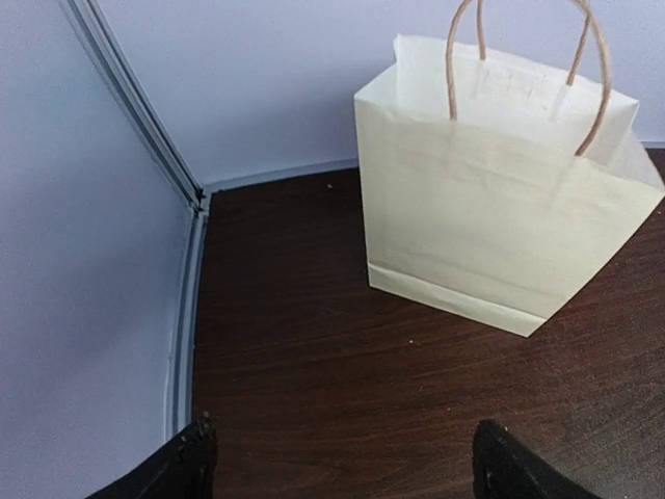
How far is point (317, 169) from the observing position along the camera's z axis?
0.557m

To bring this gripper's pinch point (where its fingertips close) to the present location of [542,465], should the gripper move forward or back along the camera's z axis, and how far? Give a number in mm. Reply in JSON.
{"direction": "back", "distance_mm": 30}

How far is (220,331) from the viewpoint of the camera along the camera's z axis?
430 mm

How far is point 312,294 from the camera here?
0.443 meters

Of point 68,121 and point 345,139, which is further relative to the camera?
point 345,139

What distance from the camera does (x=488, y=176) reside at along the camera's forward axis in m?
0.211

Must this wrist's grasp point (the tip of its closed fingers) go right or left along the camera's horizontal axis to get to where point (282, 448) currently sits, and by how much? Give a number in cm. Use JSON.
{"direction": "left", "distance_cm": 6.8}

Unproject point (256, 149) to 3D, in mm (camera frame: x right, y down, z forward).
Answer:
(-139, -179, 537)

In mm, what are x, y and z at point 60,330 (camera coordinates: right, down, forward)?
(-265, 66, 252)

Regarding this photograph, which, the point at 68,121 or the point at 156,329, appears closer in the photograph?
the point at 68,121

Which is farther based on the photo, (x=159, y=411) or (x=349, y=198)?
(x=349, y=198)

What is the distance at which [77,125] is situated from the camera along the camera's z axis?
0.300m

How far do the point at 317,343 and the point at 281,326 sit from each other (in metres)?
0.052

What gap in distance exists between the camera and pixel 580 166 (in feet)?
0.552

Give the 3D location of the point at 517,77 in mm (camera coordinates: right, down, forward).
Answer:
(142, -147, 232)

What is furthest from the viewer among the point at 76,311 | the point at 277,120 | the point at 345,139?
the point at 345,139

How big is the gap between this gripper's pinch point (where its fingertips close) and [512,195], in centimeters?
19.2

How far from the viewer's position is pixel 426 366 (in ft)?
1.243

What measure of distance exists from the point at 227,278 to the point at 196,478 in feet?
1.351

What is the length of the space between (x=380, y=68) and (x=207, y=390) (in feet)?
1.575

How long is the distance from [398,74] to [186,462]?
287 millimetres

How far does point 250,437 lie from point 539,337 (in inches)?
14.31

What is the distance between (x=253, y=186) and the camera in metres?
0.557

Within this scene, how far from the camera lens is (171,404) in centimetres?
39.1

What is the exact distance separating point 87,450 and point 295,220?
401mm

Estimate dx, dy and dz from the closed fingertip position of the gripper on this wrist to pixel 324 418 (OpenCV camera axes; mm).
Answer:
(-20, 123, 269)

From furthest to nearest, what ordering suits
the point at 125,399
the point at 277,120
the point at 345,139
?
the point at 345,139 → the point at 277,120 → the point at 125,399
